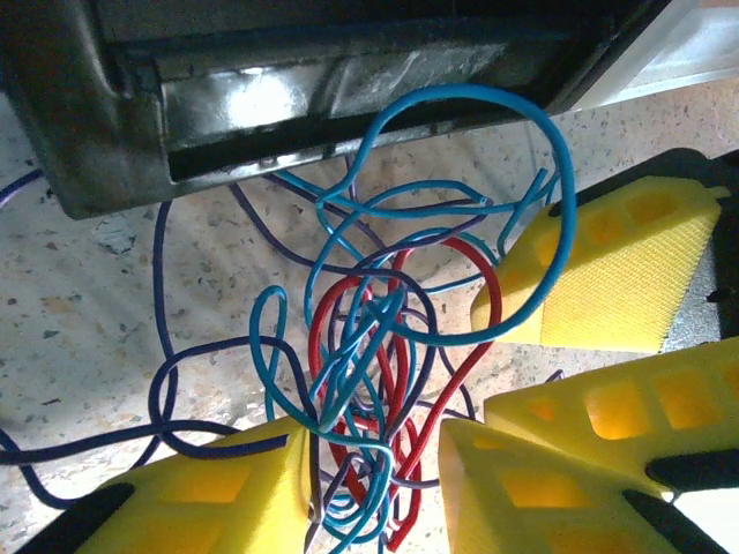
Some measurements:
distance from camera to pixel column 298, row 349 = 5 in.
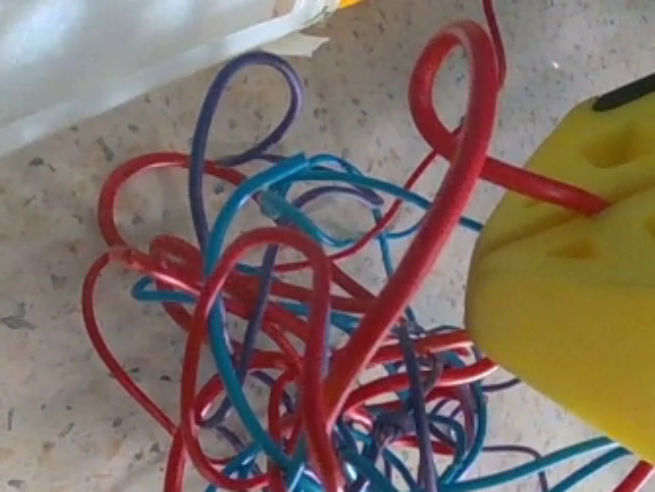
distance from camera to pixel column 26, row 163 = 5 in.
